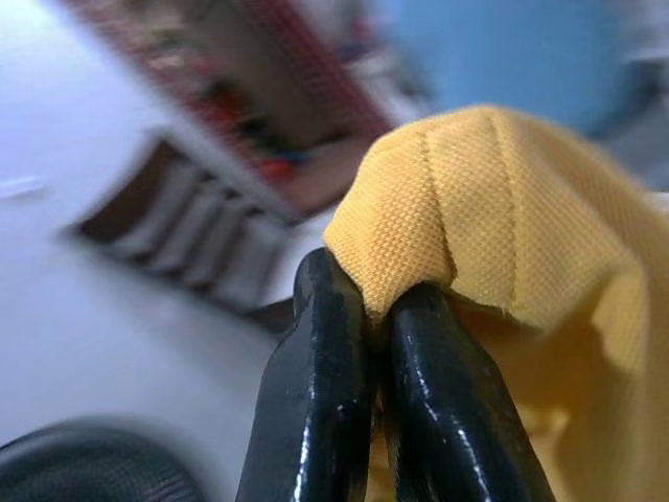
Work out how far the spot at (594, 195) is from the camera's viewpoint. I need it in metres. 0.086
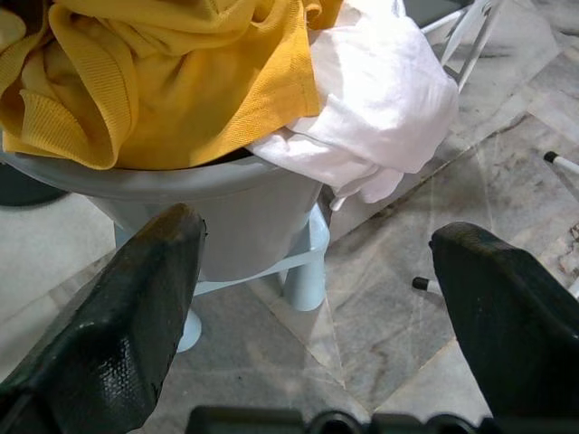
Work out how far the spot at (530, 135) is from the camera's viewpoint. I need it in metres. 1.022
